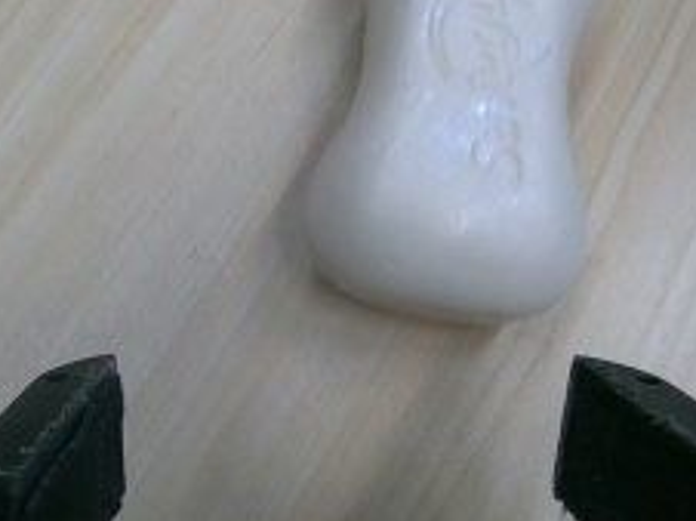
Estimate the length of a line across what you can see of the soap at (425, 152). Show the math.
Real size ≈ 4.4 cm
Edge pixels: (328, 151), (575, 156)
Apparent size = √((575 - 328)² + (156 - 151)²) = 247 px
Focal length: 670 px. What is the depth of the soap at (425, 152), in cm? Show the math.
Distance = focal length · real size / apparent size = 670 · 4.4 / 247 = 11.9 cm
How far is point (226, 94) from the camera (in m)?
0.152
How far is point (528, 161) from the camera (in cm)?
11.4
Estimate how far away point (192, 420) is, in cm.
13.6
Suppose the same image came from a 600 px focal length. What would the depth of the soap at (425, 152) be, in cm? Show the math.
Distance = focal length · real size / apparent size = 600 · 4.4 / 247 = 10.7 cm
